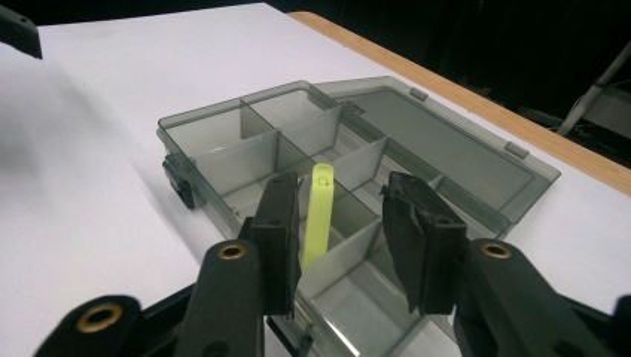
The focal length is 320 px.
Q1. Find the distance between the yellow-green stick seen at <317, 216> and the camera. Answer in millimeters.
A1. 187 mm

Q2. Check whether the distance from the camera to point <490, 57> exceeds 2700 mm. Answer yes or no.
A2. no

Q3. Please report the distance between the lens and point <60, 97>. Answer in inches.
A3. 11.4 in

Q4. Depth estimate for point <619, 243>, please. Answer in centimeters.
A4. 24.7 cm

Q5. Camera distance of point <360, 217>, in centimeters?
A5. 19.1 cm

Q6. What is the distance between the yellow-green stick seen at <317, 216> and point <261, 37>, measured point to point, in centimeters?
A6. 34.7 cm

